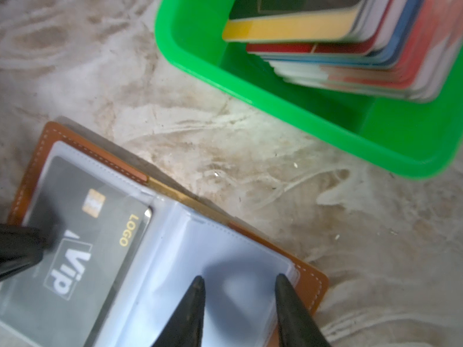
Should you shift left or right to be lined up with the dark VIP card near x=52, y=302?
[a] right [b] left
b
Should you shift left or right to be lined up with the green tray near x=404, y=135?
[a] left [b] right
b
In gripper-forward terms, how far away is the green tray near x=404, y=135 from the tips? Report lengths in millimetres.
6 mm.
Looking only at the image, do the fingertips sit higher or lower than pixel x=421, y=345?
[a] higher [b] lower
a
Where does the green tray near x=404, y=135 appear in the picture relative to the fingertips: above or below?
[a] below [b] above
b
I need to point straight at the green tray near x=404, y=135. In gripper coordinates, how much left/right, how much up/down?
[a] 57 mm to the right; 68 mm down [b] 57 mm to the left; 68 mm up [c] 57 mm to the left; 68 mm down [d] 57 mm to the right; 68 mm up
d
